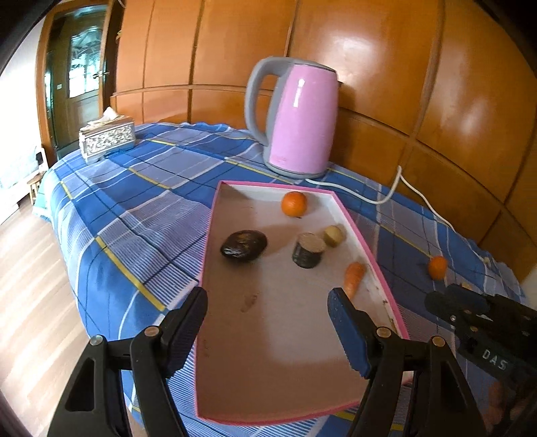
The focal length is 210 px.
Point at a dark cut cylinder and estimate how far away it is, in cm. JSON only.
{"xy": [308, 250], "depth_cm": 21.7}
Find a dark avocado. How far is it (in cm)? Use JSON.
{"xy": [244, 245], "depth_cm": 20.9}
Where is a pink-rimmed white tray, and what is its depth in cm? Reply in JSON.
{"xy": [285, 323], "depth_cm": 17.9}
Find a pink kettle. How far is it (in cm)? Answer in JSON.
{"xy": [298, 118], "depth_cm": 33.5}
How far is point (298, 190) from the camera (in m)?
0.32
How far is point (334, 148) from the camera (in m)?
0.52
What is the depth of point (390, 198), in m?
0.44
